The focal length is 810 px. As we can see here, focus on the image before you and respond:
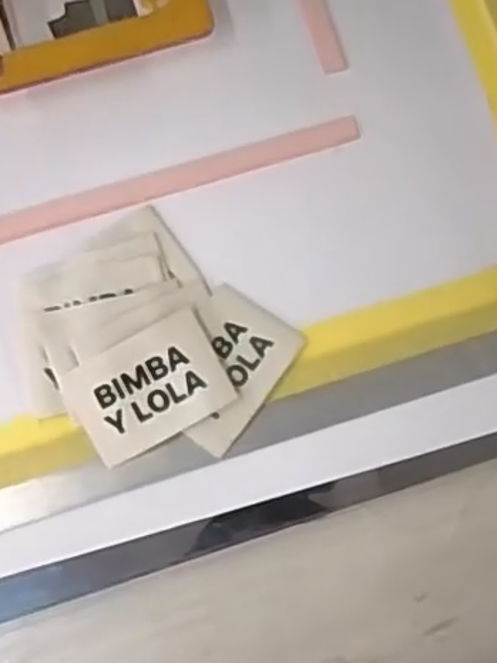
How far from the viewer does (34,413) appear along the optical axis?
31.5cm

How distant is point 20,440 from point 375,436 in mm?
138

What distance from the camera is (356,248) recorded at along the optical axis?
0.332 meters

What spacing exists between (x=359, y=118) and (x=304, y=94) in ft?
0.085

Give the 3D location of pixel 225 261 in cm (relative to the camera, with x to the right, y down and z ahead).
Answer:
(-0.9, -2.9, 32.7)

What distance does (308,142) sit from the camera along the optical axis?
1.093 ft

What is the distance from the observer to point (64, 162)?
1.109 ft

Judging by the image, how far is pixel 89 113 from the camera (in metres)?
0.341

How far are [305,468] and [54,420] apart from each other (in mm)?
99

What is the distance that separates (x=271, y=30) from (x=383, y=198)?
0.089 m

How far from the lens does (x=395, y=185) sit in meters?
0.335

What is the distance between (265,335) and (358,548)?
0.094m

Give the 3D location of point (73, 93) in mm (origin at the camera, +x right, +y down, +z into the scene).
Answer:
(-74, -101, 340)

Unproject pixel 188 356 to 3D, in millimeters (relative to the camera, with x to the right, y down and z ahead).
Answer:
(-23, 9, 310)

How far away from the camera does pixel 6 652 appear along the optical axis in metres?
0.324

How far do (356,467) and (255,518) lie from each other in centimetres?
4.4

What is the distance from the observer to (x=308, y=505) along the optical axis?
0.315 meters

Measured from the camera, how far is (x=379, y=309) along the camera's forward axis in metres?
0.327
